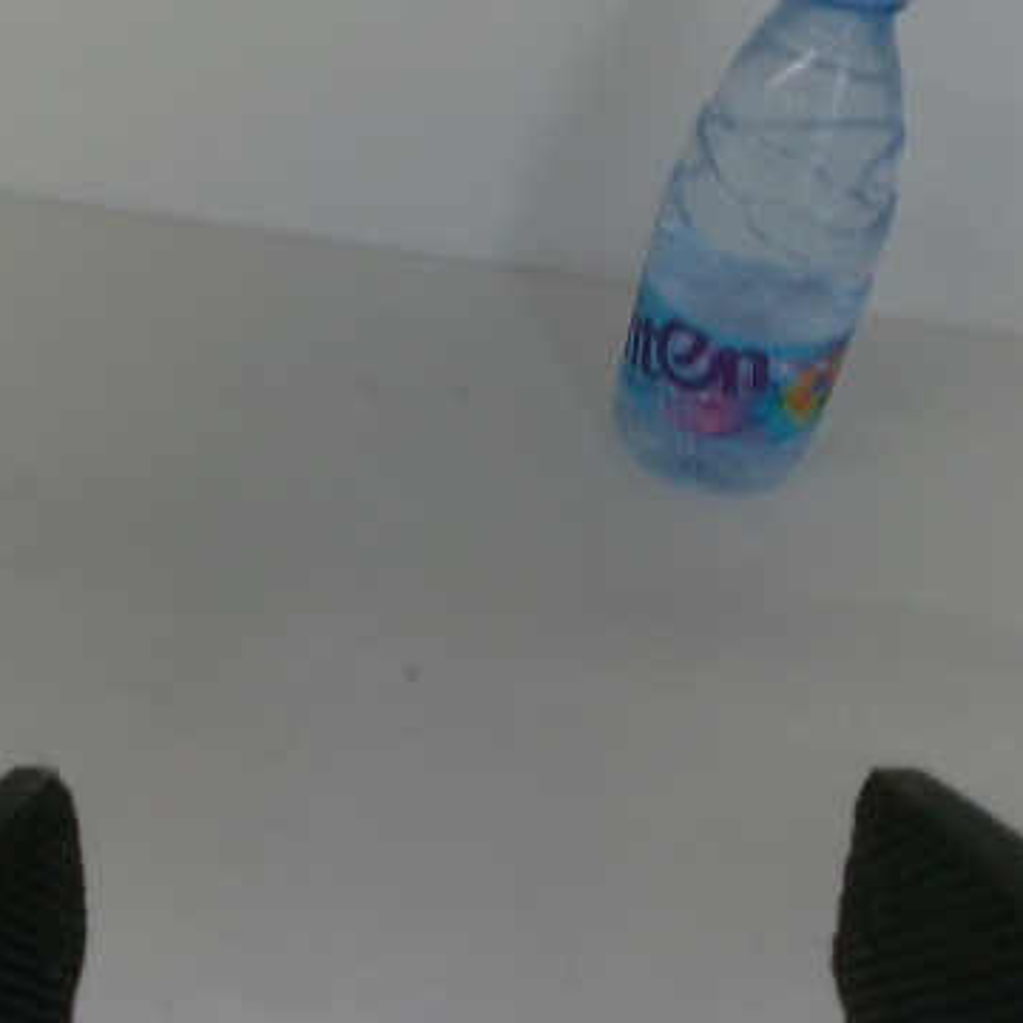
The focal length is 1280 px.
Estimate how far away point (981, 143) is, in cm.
46.3
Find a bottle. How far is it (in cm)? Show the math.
Position in the image: (777, 208)
Edge pixels: (664, 202), (874, 266)
Span in pixels = √((874 − 664)² + (266 − 202)²) = 220 px
True span ≈ 6.2 cm
Depth = focal length × true span ÷ span in pixels = 1280 × 6.2 ÷ 220 = 36.1 cm
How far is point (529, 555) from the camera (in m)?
0.39
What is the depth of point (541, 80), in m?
0.47
